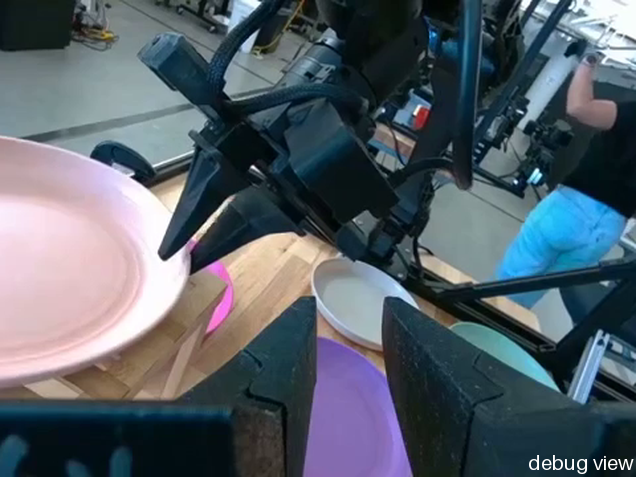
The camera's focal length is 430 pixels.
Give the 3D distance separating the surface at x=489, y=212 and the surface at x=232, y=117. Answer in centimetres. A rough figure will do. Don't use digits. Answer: four hundred sixty-four centimetres
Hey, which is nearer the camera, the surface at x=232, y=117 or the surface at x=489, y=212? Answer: the surface at x=232, y=117
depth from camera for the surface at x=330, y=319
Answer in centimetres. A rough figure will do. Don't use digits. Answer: fifty-eight centimetres
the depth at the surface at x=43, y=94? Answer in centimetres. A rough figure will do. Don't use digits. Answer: two hundred sixty-seven centimetres
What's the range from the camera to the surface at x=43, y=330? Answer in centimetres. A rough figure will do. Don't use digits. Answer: twenty-two centimetres
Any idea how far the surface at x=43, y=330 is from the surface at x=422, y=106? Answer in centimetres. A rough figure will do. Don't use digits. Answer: one hundred eighty centimetres
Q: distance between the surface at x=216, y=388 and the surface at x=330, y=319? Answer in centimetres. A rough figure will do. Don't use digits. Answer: fifty-three centimetres
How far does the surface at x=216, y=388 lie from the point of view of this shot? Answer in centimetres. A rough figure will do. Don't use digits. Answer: six centimetres
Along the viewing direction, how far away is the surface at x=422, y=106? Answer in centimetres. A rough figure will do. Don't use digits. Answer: one hundred eighty-one centimetres
